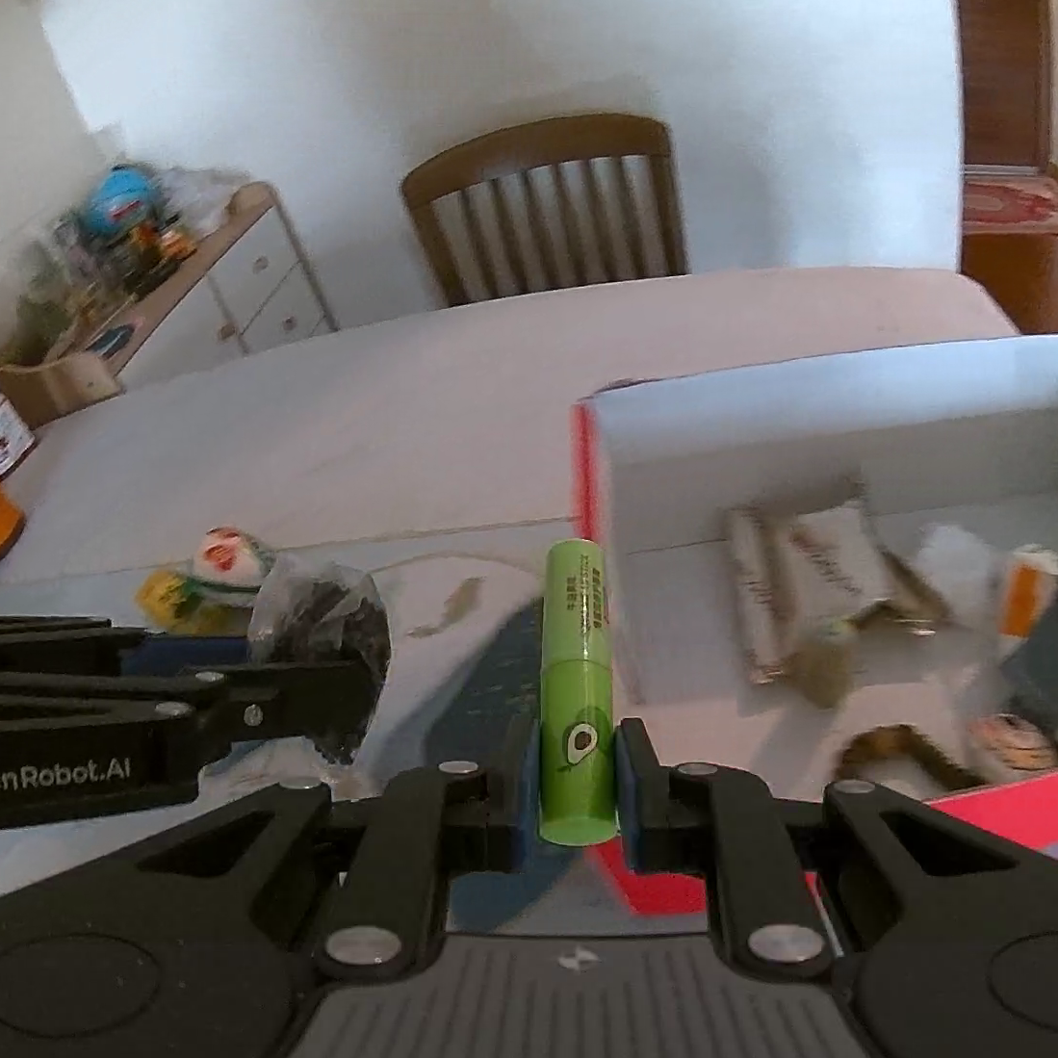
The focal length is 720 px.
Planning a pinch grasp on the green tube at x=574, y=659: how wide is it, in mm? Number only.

15

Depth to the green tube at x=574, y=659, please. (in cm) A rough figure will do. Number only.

15

